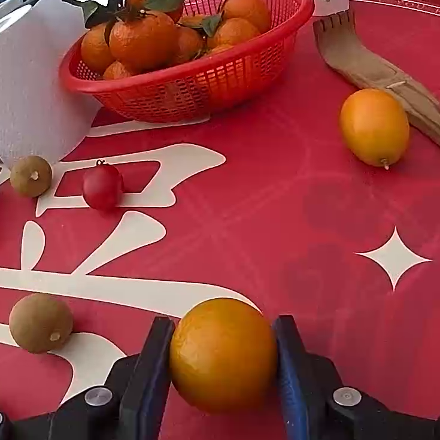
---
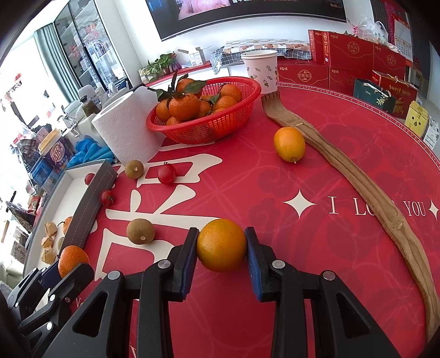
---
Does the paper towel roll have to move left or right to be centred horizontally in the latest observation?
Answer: Right.
